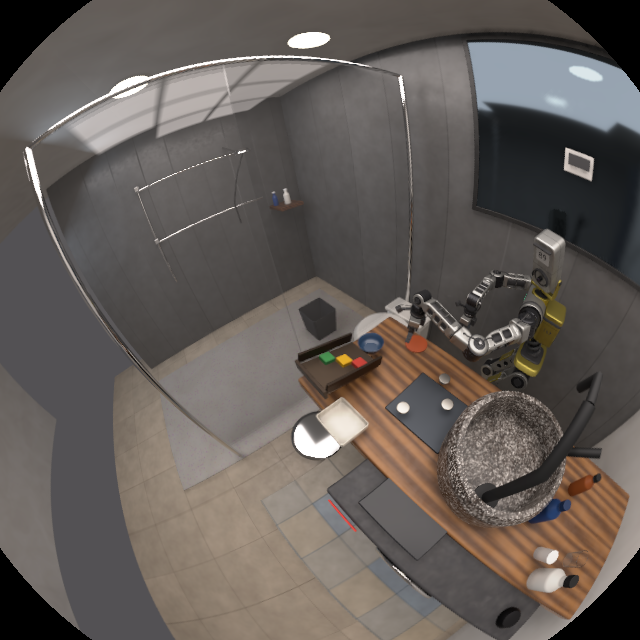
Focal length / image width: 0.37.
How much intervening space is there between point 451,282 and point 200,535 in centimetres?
273.1

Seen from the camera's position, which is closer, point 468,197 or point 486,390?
point 486,390

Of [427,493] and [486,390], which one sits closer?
[427,493]

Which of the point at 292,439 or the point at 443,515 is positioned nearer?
the point at 443,515

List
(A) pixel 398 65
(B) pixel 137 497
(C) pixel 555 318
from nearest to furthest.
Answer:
(C) pixel 555 318 < (A) pixel 398 65 < (B) pixel 137 497

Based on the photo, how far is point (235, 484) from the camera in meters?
1.434

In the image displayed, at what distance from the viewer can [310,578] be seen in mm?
855

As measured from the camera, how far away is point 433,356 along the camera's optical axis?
0.990 m

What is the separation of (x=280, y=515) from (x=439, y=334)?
1.958 metres

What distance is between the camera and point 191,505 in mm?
1279

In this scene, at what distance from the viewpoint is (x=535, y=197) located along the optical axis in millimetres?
747

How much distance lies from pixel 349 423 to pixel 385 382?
236mm

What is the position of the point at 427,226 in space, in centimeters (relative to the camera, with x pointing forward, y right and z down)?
(151.7, 78.6, -68.3)

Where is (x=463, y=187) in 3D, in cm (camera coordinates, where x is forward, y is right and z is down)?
(111.3, 88.5, -81.7)

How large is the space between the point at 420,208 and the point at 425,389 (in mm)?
1286

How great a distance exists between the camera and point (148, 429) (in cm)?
184.4

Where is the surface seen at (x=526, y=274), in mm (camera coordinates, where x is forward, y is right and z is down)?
(1029, 1247, -275)

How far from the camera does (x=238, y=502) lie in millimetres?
1320

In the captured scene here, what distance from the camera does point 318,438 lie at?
165.0 cm

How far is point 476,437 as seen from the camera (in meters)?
0.637

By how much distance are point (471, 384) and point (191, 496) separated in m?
2.102

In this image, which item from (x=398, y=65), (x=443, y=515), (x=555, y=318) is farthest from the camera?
(x=398, y=65)

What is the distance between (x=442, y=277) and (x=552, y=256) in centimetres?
108.8
